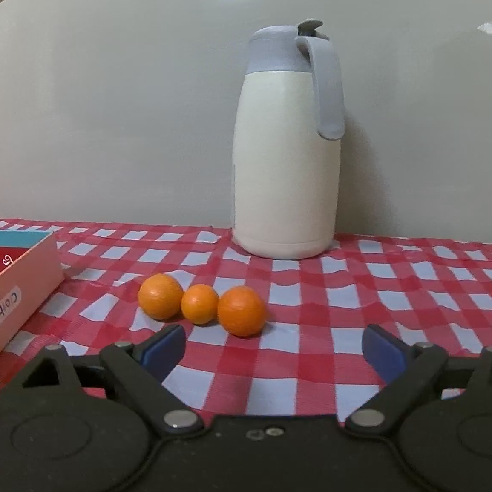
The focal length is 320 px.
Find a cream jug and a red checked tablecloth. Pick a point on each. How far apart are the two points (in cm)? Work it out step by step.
Cream jug: at (287, 176), depth ≈ 32.2 cm
Red checked tablecloth: at (432, 304), depth ≈ 28.0 cm
Difference across the image ≈ 19.0 cm
Depth difference = 32.2 - 28.0 = 4.2 cm
Total distance = sqrt(difference across the image^2 + depth difference^2) = sqrt(19.0^2 + 4.2^2) = 19.5 cm
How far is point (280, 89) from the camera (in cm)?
28.9
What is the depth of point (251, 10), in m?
0.36
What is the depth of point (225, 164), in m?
0.46
